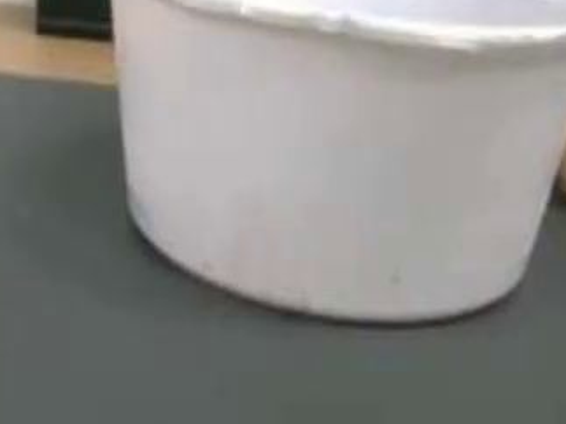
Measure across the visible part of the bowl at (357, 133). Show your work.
True size ≈ 18.0 cm
Edge pixels: (119, 92), (555, 168)
Apparent size = √((555 − 119)² + (168 − 92)²) = 443 px
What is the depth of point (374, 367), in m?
0.327
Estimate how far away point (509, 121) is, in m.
0.322
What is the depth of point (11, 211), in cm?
40.2
